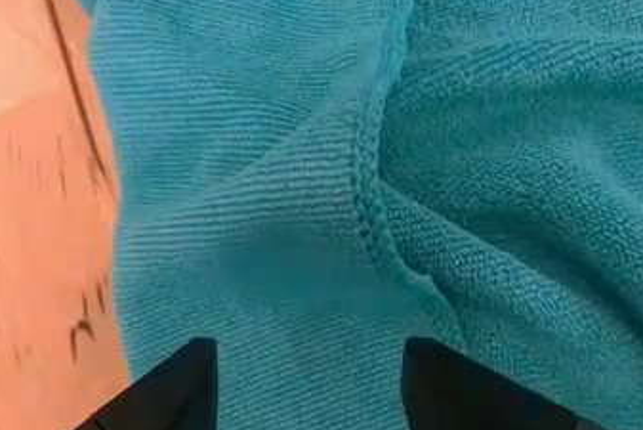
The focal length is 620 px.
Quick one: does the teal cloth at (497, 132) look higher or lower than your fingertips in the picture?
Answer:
Higher
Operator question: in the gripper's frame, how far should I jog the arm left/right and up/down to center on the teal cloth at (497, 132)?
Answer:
Right: 35 millimetres and up: 37 millimetres
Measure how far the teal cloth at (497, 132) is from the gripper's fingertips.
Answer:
Around 58 millimetres
